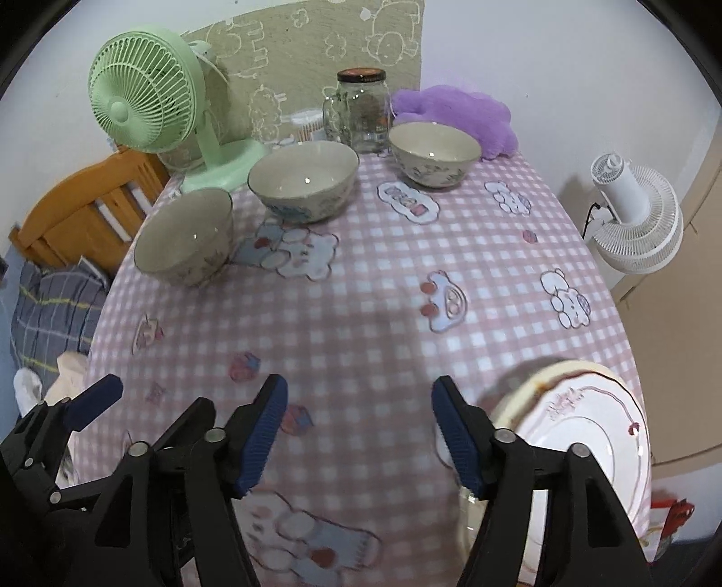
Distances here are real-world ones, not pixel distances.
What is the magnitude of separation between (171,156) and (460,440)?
689mm

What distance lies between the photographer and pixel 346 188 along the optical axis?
26.9cm

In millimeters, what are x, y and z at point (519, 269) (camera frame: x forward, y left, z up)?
(276, -183, 46)

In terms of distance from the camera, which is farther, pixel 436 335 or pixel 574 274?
pixel 574 274

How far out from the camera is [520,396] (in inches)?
6.67

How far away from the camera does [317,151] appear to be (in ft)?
1.000

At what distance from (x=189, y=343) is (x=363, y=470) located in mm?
208

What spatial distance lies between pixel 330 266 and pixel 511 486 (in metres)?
0.259

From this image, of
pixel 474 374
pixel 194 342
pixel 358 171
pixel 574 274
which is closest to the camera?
pixel 474 374

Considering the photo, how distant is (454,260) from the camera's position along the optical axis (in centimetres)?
28.4

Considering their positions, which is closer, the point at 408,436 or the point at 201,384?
the point at 408,436

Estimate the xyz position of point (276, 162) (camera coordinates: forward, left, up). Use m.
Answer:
(0.298, 0.101, 0.180)

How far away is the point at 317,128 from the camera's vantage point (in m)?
0.362

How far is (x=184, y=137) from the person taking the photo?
0.876ft

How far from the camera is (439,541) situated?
15.4 cm

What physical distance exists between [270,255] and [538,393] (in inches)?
11.48

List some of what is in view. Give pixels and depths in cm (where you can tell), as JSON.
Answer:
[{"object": "plates", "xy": [587, 432]}, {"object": "purple plush toy", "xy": [455, 114], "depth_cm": 34.6}, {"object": "glass jar", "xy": [363, 111]}]

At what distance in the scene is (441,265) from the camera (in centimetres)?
28.1
